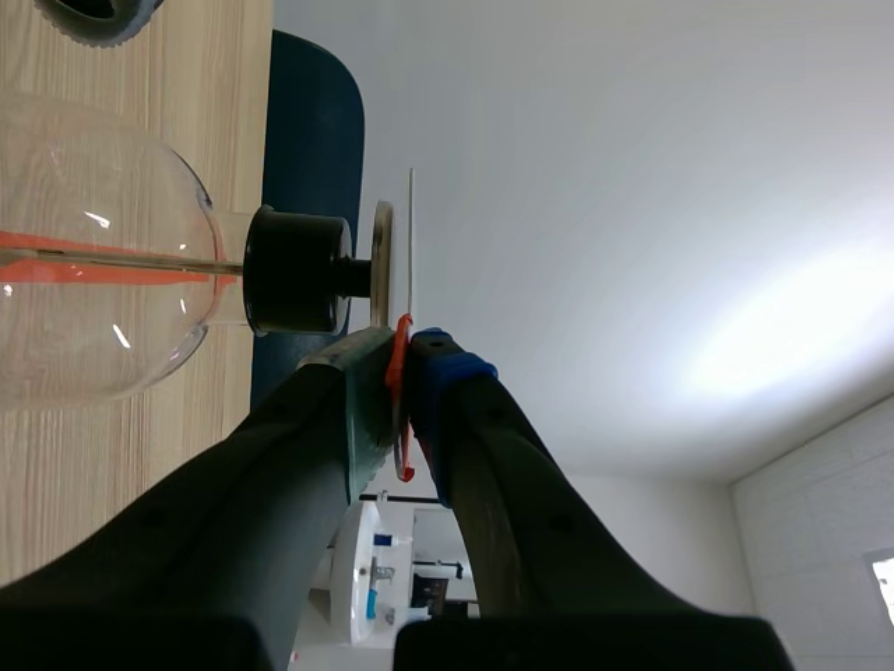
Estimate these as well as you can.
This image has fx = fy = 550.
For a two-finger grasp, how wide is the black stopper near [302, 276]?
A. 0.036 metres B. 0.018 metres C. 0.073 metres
A
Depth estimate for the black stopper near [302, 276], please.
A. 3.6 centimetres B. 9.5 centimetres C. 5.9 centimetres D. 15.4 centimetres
D
